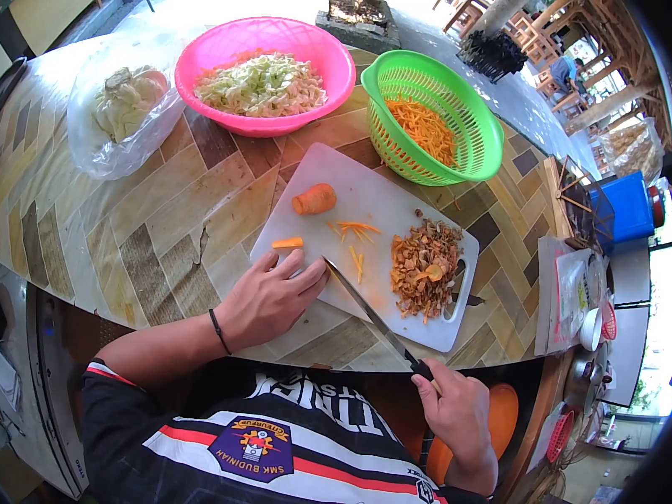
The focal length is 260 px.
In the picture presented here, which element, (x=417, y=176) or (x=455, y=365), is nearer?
(x=417, y=176)

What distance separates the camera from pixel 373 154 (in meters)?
0.382

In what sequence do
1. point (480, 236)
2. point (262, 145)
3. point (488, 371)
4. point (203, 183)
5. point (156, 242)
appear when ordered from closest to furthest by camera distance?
point (156, 242), point (203, 183), point (262, 145), point (480, 236), point (488, 371)

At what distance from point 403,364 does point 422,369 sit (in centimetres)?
8.4

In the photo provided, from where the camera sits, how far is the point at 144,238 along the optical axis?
269 mm

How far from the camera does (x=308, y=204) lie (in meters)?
0.311

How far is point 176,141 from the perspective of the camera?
0.975 feet

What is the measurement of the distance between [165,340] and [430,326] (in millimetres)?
351

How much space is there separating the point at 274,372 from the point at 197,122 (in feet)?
1.245

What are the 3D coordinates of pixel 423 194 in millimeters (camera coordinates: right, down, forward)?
(144, -92, 398)

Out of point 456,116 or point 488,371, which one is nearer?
point 456,116

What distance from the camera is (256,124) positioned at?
0.246m

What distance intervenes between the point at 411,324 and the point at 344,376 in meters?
0.671

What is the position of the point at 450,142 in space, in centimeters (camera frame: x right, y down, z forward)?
(20.5, -18.8, 39.3)

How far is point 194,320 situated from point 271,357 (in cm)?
10.9

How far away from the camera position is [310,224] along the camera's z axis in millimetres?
333

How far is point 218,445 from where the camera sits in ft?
0.466

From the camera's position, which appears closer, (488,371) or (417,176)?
(417,176)

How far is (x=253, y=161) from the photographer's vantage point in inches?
12.97

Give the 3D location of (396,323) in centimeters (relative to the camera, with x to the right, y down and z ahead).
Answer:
(8.6, 9.9, 34.5)

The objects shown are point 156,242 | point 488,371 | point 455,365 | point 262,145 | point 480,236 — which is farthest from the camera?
point 488,371

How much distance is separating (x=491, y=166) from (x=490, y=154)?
36 mm

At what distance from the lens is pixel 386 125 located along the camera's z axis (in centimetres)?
27.9
